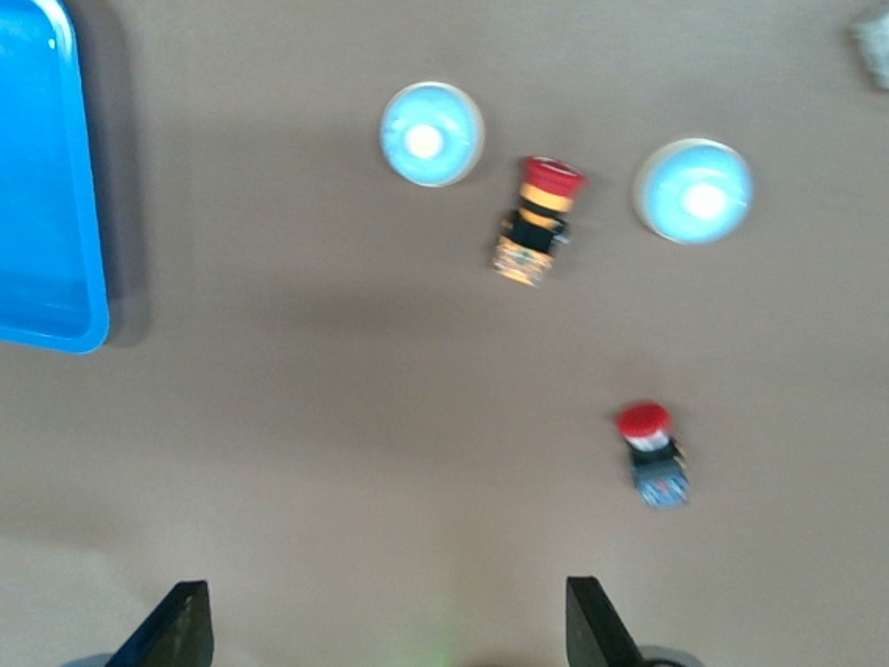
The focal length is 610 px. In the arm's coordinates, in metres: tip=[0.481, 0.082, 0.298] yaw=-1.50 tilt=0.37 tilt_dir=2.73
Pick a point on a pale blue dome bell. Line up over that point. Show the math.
Pale blue dome bell: pixel (432, 125)
Spot straight below the gripper: (482, 275)
Error right in the image ≈ -0.029 m
Error up in the image ≈ 0.104 m
Image right, in the arm's axes = (cos(yaw), sin(yaw)) = (cos(-1.50), sin(-1.50)) = (0.071, -0.997)
Image up, in the arm's axes = (-sin(yaw), cos(yaw)) = (0.997, 0.071)
Move = error right × image right + error up × image up = -0.029 × (0.071, -0.997) + 0.104 × (0.997, 0.071) = (0.102, 0.036) m
Target = tip + move = (0.481, 0.082) + (0.102, 0.036) = (0.583, 0.118) m
Distance to move = √(0.102² + 0.036²) = 0.108 m
Lined up before moving (within 0.02 m)? 0.108 ≥ 0.02, so no
